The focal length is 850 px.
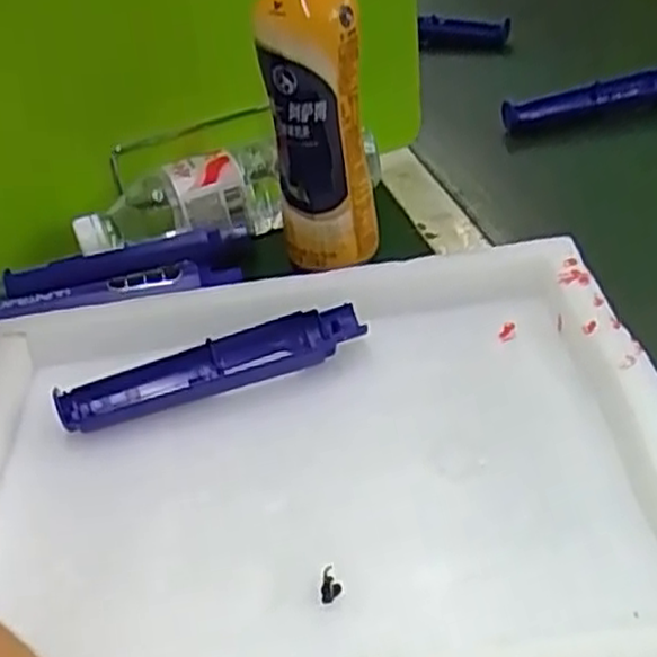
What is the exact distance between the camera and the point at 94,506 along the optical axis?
421 millimetres

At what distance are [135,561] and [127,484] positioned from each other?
55 mm

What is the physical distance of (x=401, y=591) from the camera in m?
0.355

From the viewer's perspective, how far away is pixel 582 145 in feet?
2.382

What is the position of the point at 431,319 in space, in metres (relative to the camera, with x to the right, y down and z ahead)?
(0.060, -0.005, 0.504)

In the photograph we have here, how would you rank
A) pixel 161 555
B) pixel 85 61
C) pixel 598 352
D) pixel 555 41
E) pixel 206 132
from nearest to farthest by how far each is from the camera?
pixel 161 555
pixel 598 352
pixel 85 61
pixel 206 132
pixel 555 41

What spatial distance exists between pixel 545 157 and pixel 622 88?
0.367ft

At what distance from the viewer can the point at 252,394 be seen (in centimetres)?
47.2

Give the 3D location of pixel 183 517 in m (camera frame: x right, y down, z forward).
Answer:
(-0.071, 0.092, 0.408)

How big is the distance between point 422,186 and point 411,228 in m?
0.052

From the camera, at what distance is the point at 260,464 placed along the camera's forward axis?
43.1cm

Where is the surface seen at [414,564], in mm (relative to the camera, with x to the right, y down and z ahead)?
(37, 103, 366)

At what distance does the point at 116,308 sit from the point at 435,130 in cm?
43.6

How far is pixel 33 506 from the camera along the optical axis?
424 mm

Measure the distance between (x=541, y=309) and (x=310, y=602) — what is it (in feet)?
0.731

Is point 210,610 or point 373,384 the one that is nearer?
point 210,610

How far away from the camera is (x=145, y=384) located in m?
0.470

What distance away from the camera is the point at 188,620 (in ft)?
1.154

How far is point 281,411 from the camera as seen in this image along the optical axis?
46.3 cm

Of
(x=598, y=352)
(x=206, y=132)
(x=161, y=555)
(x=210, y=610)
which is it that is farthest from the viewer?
(x=206, y=132)

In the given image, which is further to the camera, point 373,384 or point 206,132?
point 206,132

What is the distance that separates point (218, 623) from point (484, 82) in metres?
0.666
